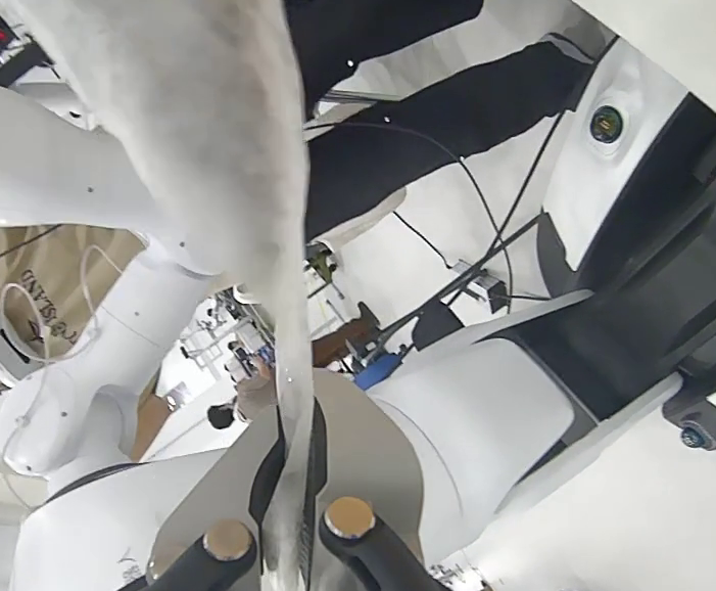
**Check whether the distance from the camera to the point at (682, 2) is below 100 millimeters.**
no

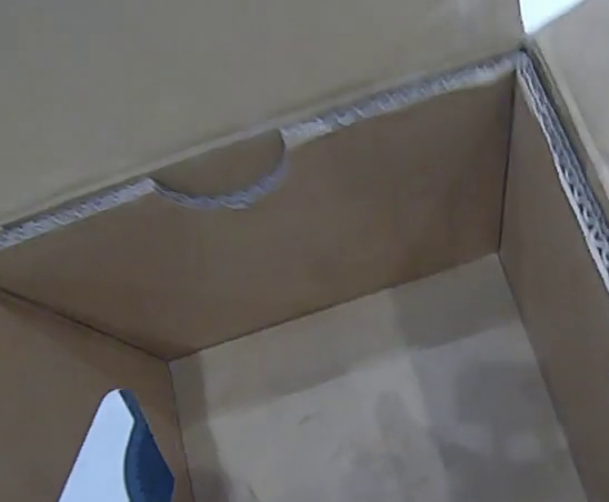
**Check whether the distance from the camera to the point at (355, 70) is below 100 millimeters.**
no

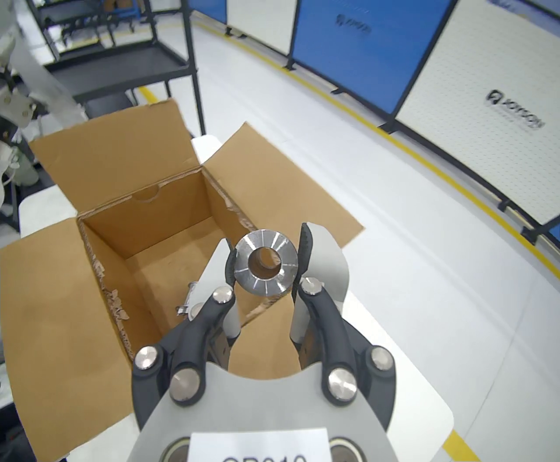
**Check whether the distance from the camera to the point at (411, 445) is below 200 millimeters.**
no

